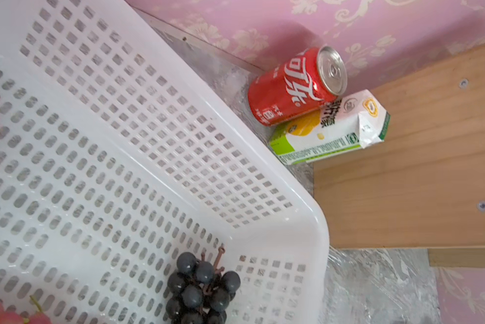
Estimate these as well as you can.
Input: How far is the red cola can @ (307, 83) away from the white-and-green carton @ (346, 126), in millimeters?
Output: 62 millimeters.
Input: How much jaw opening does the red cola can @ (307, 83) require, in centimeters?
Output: 6.0 centimeters.
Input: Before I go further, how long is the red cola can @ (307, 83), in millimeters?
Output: 121 millimeters.
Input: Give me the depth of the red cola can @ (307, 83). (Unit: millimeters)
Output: 361 millimeters.
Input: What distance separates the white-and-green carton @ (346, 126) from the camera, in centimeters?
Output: 36.7 centimeters.
